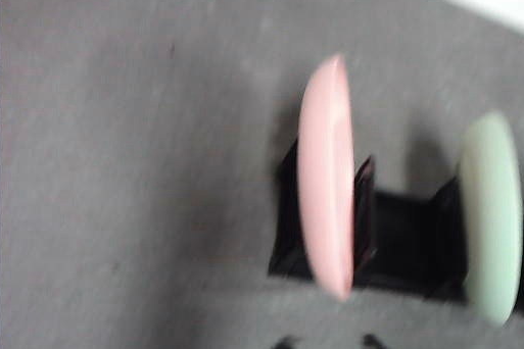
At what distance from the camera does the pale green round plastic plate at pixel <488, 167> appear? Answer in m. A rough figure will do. That's 0.37 m.
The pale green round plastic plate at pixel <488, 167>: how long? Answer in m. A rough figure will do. It measures roughly 0.18 m.
